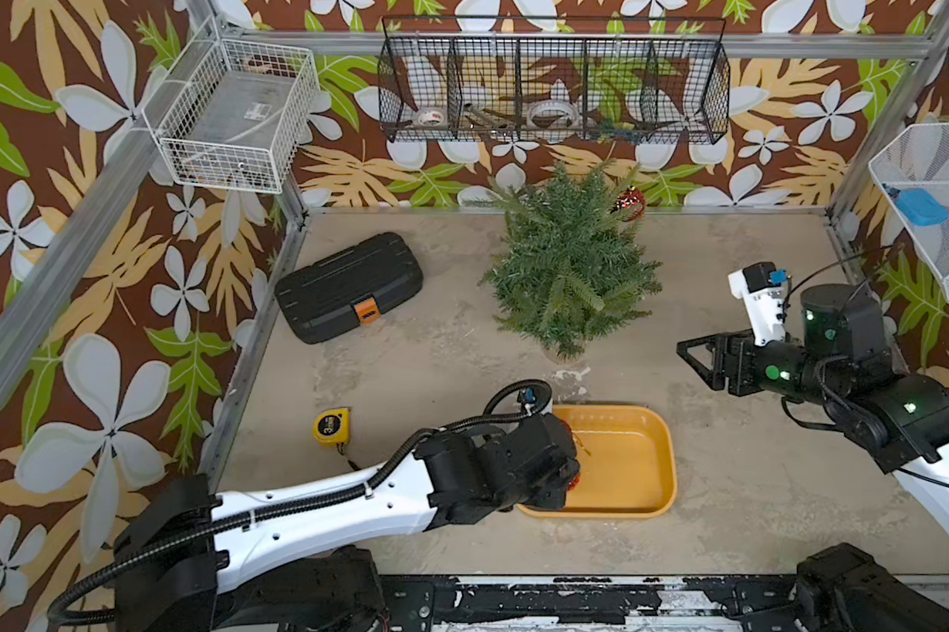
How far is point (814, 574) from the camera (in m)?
0.670
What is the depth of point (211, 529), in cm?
42.0
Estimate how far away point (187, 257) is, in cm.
88.6
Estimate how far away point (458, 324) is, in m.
1.051
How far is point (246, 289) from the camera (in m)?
1.077
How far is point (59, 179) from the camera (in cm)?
63.8
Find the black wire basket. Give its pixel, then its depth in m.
(454, 77), 0.981 m
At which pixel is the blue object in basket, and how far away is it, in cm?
(923, 207), 87.0 cm
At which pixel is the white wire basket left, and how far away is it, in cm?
(229, 115), 87.2 cm
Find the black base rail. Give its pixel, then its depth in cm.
(443, 606), 75.5 cm
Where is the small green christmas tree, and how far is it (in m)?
(568, 269), 0.773 m
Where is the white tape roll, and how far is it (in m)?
(553, 112), 1.002 m
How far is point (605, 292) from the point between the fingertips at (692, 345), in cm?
15.3
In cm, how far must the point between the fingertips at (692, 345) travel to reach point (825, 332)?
20.0
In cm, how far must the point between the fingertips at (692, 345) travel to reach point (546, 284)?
20.6
